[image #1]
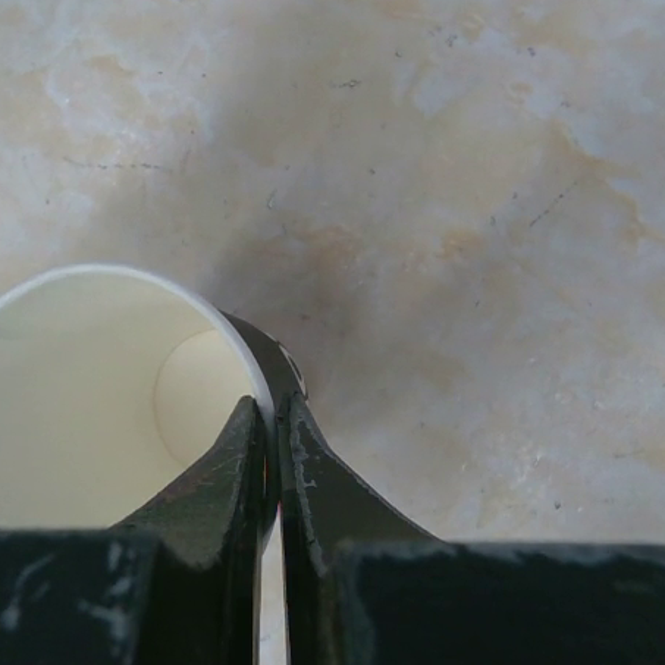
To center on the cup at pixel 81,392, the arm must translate left.
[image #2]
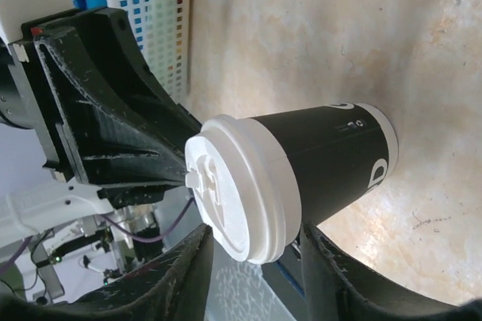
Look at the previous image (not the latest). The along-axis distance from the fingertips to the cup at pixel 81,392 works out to 0.025 m.
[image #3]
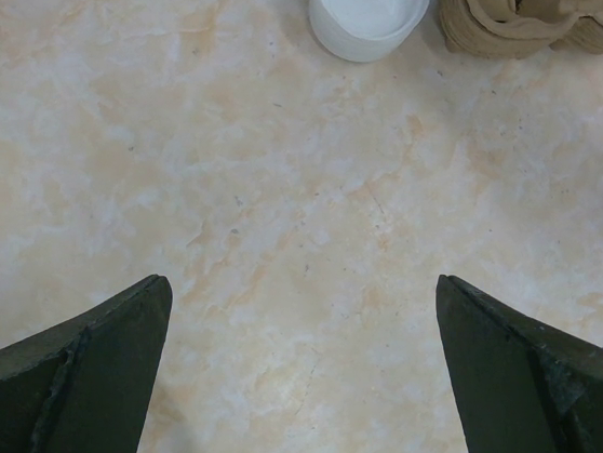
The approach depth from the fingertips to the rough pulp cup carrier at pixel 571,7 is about 0.304 m.
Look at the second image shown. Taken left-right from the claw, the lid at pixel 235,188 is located 0.011 m left.
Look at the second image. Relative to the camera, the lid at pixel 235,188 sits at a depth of 0.165 m.
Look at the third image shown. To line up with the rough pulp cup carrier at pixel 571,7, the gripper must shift right.
